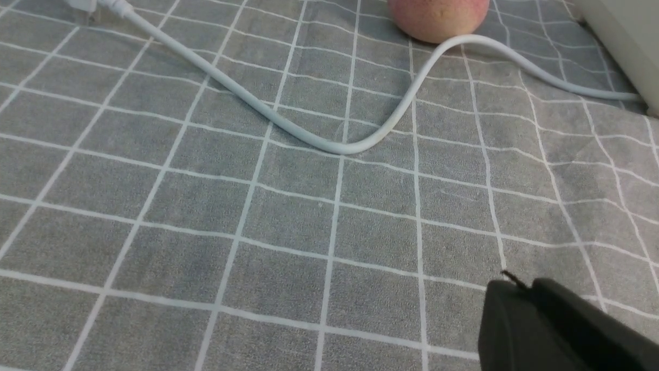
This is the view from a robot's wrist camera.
Prompt: If you measured from the camera, would the surface at [41, 266] or the surface at [383, 272] be closer? Reply in plain English.
Response: The surface at [41, 266] is in front.

Prompt: What distance separates the surface at [207, 73] from the camera? Reply in plain English.
Response: The depth is 303 millimeters.

Prompt: Check which of the surface at [15, 127] and the surface at [142, 9] is farther from the camera. Reply in plain English.
Response: My answer is the surface at [142, 9].

Prompt: Give me the direct distance from the surface at [383, 272] to the surface at [15, 127]. Reply in plain English.
Response: ~187 millimeters

Prompt: quick q: the surface at [400, 198] under 160 millimeters from the cam?
Response: No

Prompt: distance camera the surface at [478, 259]
Reply in plain English.
Response: Maybe 260 millimeters.

